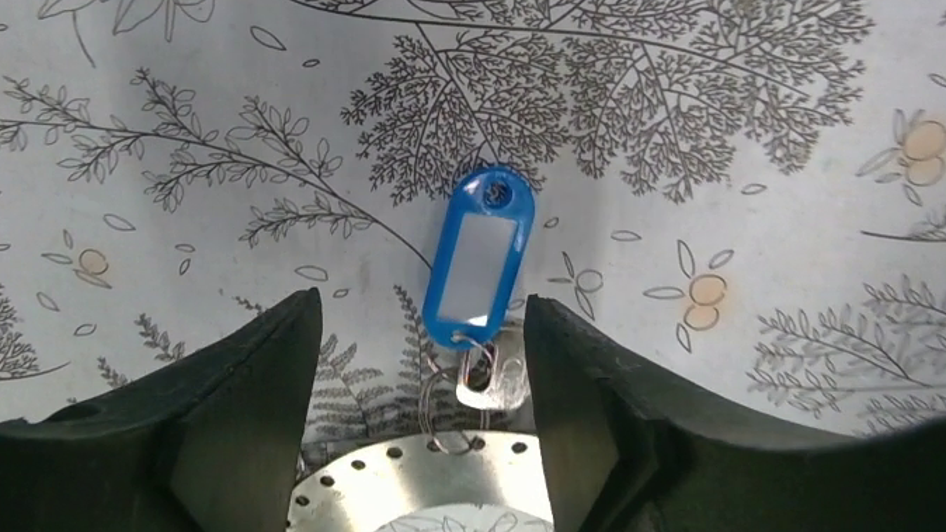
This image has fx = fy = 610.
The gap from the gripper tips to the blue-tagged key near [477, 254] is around 0.021 m.
